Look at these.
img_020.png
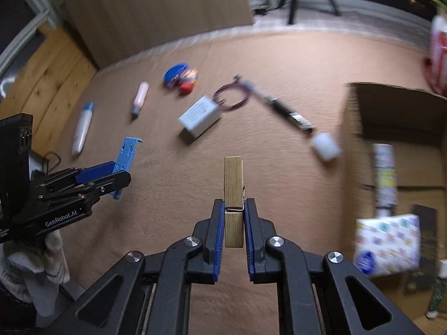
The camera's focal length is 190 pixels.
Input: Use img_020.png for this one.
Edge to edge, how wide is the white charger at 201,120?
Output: 5.2 centimetres
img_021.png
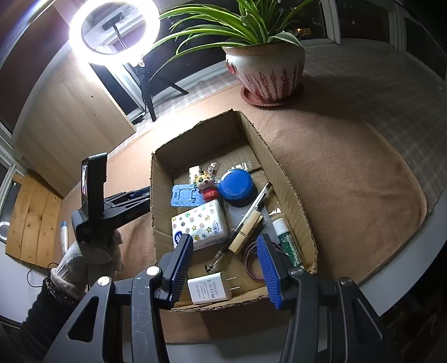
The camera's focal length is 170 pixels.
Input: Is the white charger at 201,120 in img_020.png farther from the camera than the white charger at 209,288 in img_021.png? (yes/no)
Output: Yes
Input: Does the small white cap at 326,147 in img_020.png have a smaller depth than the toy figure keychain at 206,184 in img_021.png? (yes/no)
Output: Yes
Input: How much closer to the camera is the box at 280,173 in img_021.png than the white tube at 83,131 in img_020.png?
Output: 14.5 centimetres
